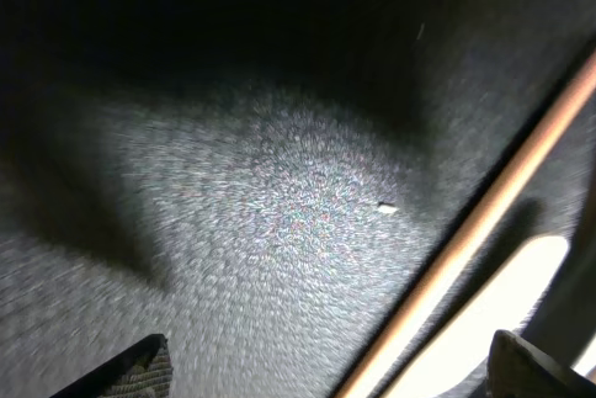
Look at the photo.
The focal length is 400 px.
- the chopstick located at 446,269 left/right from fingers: 3.5 cm right
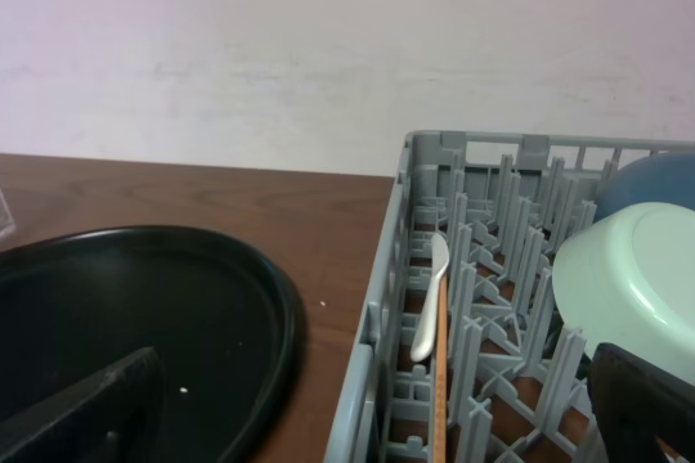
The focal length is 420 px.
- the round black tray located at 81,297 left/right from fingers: 27.0 cm left
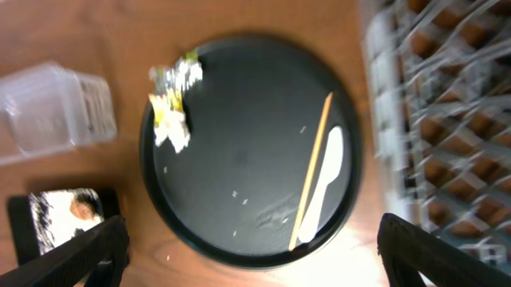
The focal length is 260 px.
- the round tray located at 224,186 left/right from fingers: 4.9 cm left
